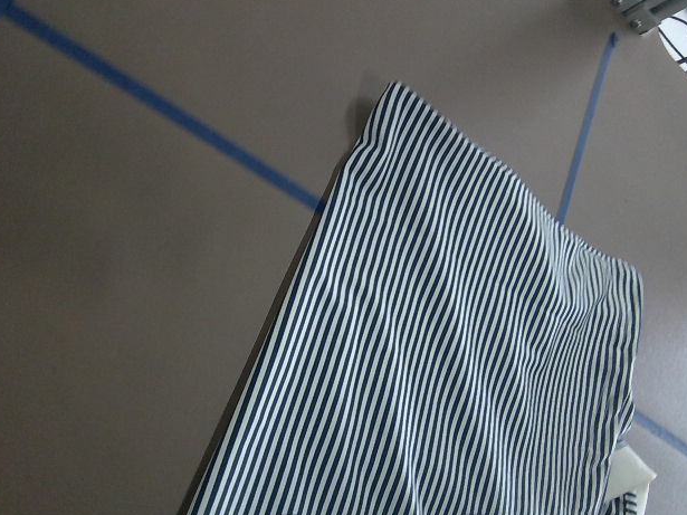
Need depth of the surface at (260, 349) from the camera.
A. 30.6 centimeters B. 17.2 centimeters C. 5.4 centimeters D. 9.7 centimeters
A

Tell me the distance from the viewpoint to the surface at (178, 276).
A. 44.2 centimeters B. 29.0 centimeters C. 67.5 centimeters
B

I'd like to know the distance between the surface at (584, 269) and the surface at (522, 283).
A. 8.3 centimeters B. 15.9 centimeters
A

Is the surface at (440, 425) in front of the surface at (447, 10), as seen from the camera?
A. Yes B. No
A

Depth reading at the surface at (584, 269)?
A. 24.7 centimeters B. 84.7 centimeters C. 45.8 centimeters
C

